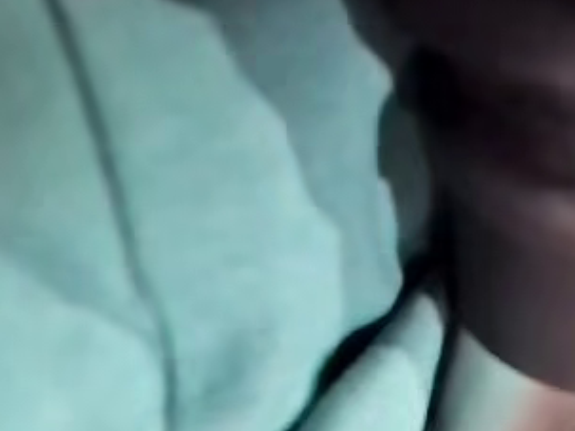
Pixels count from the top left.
Q1. Tell me if the point at 35,131 is nearer to the camera than 15cm.
A1. yes

Q2. At what distance from the camera does the point at 8,88 appear in centimetres?
A2. 8.7cm

Q3. Any idea how far the point at 4,14 is from the point at 35,131 in centimetres?
A3. 1.5cm

Q4. What's the distance from my viewpoint to the point at 4,14 in centimetres?
A4. 8.7cm

Q5. What distance separates the point at 118,365 from the camera in centimetres?
A5. 9.2cm

